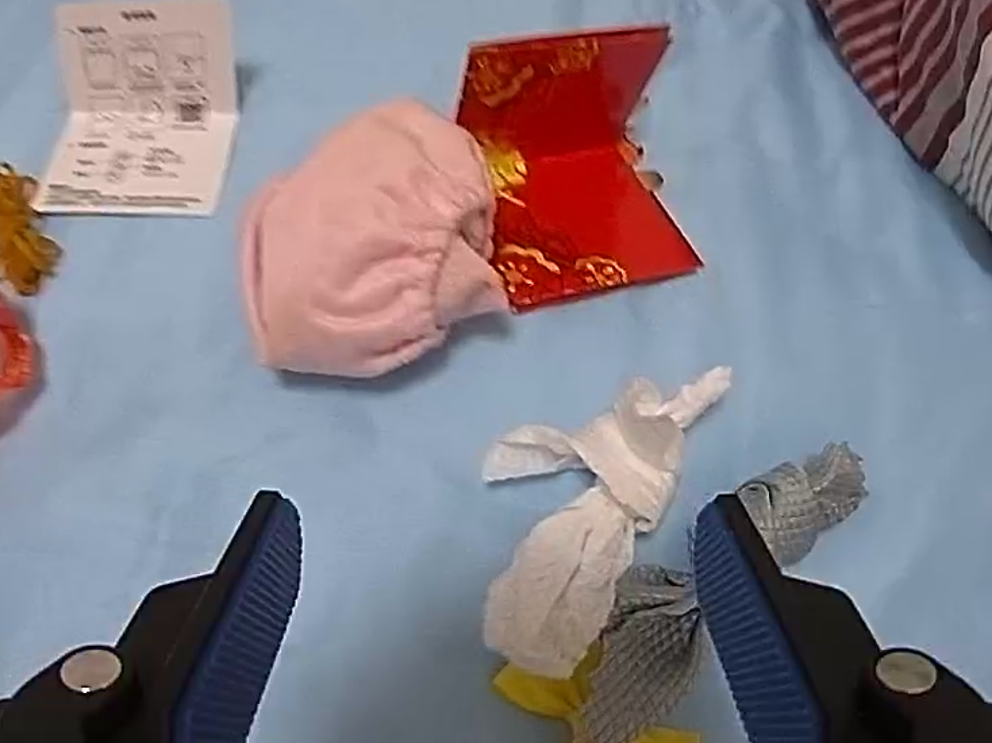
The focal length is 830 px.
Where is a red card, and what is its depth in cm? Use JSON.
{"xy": [546, 107], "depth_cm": 34.2}
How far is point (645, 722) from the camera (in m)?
0.224
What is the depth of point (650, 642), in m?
0.238
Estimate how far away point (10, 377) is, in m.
0.266
